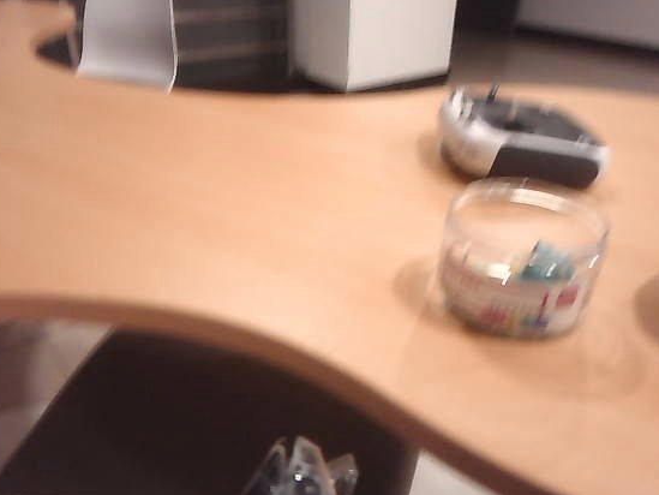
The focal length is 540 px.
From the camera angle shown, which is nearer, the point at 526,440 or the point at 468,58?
the point at 526,440

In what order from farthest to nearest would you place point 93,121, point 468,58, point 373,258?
1. point 468,58
2. point 93,121
3. point 373,258

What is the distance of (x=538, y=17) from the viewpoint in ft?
17.369

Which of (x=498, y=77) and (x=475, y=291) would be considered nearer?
(x=475, y=291)

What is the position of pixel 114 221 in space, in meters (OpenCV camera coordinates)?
(-0.181, -0.022, 0.464)

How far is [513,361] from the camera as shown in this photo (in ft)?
1.062

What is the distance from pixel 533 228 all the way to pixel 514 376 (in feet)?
0.604

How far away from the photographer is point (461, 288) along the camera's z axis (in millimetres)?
341

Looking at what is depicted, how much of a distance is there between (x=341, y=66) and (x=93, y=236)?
3.171 meters

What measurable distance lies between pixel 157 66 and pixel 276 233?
1.787 metres

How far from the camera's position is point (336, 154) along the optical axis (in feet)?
1.967

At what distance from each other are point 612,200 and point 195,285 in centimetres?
38.6

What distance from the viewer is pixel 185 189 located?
1.704 feet

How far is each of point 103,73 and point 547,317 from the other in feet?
6.911

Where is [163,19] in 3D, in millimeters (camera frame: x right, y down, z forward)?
(-580, -797, 1931)

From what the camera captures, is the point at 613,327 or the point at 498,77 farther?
the point at 498,77

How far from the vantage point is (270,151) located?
1.983ft

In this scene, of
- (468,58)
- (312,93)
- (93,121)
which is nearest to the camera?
(93,121)

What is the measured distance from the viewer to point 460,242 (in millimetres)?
337

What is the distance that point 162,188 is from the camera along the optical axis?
521mm

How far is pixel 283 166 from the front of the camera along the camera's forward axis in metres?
0.568

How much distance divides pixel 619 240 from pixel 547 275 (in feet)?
0.566

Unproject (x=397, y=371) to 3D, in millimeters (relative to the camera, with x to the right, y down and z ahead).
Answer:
(40, 72, 315)
